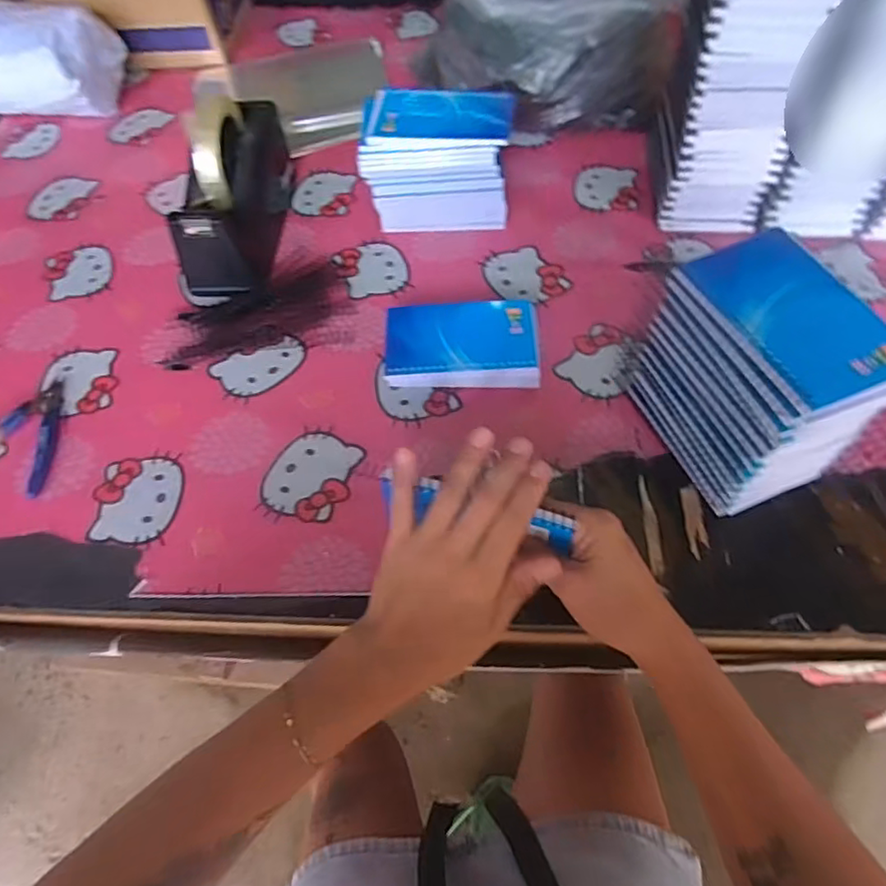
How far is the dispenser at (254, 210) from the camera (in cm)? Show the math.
Edge pixels: (261, 100), (201, 305)
Real size ≈ 21.8 cm
Size in the image = sqrt((261 - 201)^2 + (305 - 100)^2) = 214 px
Focal length ≈ 620 px
Depth = focal length * real size / size in the image = 620 * 21.8 / 214 = 63.2 cm
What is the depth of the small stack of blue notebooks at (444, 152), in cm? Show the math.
Edge pixels: (359, 143), (508, 143)
Real size ≈ 15.3 cm
Size in the image = 508 - 359 = 149 px
Depth = focal length * real size / size in the image = 620 * 15.3 / 149 = 63.7 cm
